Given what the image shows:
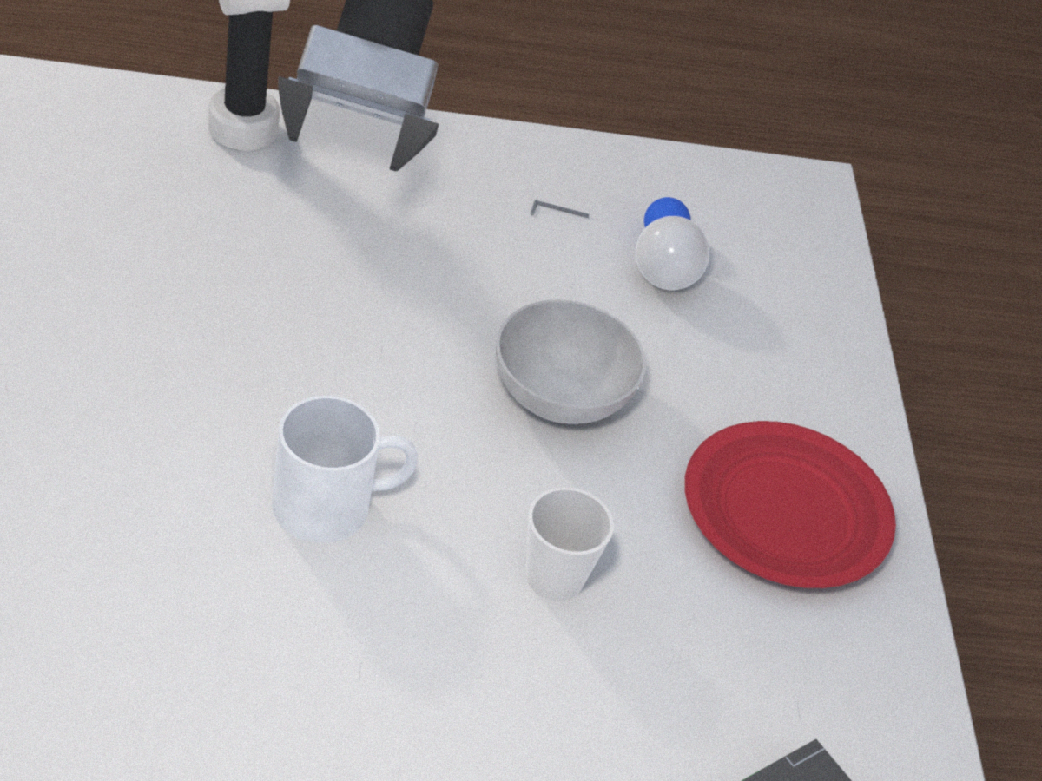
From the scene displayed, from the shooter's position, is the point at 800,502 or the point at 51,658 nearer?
the point at 51,658

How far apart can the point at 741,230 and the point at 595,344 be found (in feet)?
0.901

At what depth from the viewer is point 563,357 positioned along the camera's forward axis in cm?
164.7

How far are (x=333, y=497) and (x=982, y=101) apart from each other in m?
2.180

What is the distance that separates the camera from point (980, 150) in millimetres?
3146

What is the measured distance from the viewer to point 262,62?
1.730m

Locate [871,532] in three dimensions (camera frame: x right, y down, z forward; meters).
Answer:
(0.307, 0.125, 1.553)

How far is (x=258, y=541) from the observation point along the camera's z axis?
1449 mm

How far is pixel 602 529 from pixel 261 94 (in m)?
0.611

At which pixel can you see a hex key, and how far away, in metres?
(557, 207), 1.802 metres

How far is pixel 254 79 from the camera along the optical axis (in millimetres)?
1739

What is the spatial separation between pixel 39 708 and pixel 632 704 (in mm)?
454

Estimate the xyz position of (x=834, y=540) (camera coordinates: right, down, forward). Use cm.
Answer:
(27.5, 13.1, 155.0)

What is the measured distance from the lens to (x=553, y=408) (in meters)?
1.543

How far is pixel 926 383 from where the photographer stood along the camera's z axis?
2699 millimetres

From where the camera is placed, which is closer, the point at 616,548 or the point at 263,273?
the point at 616,548

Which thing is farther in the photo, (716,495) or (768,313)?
(768,313)

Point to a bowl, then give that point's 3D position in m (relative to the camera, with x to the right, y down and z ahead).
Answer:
(569, 360), at (0.045, -0.028, 1.647)

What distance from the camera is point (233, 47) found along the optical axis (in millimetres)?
1716
